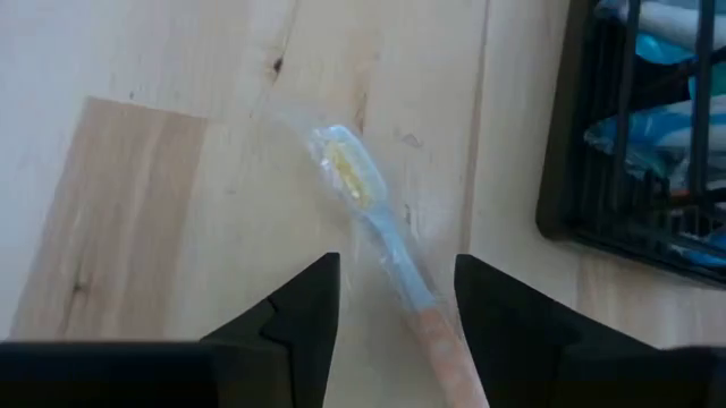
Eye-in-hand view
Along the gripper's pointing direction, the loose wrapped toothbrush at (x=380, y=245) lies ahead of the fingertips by 17 mm.
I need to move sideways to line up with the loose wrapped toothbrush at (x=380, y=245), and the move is 5 mm to the left.
